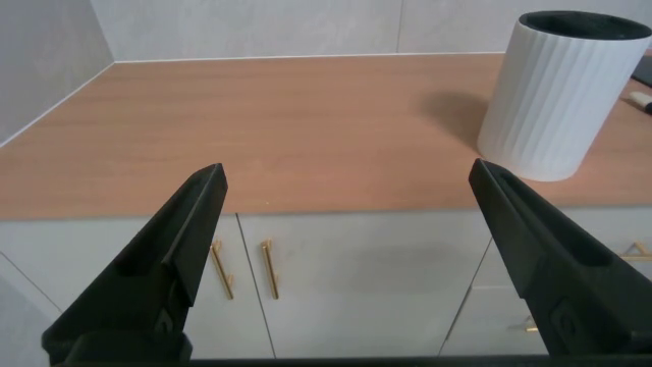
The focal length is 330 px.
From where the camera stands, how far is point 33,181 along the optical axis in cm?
47.4

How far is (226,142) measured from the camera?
55.4cm

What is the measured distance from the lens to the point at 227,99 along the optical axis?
0.690 meters

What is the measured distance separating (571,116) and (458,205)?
6.80 inches

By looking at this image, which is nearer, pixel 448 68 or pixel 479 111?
pixel 479 111

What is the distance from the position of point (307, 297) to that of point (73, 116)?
56.3cm

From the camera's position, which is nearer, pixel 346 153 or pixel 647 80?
pixel 346 153

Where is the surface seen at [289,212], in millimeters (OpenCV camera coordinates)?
(-45, 30, 439)

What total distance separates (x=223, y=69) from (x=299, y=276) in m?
0.560

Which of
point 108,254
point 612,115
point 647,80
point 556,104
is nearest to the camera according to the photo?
point 556,104

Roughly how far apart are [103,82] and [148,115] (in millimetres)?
251

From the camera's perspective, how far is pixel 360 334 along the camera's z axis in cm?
73.8

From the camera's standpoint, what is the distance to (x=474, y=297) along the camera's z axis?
640mm

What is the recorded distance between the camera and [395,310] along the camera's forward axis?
2.181 feet

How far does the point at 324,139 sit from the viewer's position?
558mm

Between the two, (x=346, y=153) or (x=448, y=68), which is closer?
(x=346, y=153)

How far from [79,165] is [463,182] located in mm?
571

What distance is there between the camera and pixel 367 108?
2.134ft

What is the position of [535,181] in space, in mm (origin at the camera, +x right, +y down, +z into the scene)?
(301, -11, 467)

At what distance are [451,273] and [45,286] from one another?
2.266 feet

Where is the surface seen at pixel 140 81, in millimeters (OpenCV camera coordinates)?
(-433, -256, 775)

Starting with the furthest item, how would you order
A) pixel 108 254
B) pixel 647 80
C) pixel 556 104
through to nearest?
1. pixel 647 80
2. pixel 108 254
3. pixel 556 104

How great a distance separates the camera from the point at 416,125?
594mm
